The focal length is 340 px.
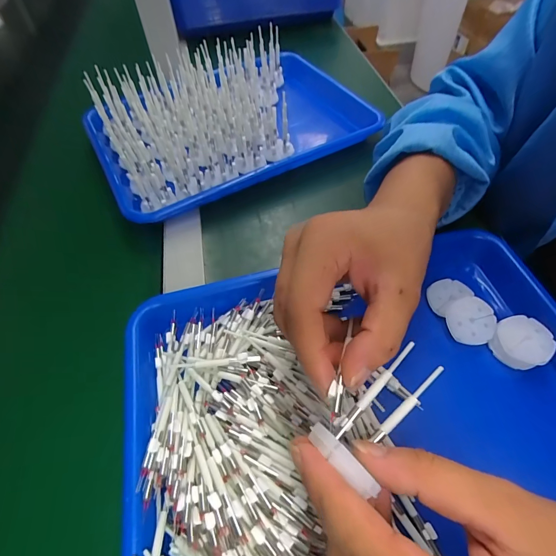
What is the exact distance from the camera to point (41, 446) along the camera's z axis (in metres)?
0.67

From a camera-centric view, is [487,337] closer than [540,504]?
No

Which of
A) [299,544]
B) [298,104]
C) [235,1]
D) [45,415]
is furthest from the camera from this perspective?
[45,415]

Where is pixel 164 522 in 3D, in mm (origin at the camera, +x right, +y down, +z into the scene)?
(-66, 144, 199)

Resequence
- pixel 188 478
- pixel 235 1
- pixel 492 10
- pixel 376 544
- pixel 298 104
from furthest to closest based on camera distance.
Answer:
pixel 492 10, pixel 235 1, pixel 298 104, pixel 188 478, pixel 376 544

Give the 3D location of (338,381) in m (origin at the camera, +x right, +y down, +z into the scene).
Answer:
(0.031, 0.054, 0.176)

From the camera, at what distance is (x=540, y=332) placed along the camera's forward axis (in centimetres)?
25.8

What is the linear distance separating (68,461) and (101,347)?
23.1cm

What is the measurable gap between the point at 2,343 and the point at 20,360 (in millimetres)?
46

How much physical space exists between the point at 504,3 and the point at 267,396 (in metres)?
1.84

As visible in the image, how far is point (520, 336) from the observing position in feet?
0.85

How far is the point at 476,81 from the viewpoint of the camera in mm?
302

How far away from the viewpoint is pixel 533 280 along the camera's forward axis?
0.952 feet

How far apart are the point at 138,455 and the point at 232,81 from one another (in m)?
0.47

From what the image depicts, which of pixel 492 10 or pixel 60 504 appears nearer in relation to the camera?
pixel 60 504

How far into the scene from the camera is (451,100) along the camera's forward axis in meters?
0.30

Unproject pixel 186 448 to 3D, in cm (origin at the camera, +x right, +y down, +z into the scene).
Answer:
(-5.8, 10.8, 21.4)

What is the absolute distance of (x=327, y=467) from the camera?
14.1 centimetres

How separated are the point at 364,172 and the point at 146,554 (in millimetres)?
404

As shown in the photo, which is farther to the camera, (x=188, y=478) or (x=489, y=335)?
(x=489, y=335)

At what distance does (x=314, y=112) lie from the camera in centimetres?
50.5

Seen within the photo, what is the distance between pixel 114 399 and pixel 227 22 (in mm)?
789

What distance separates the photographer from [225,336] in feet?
0.88
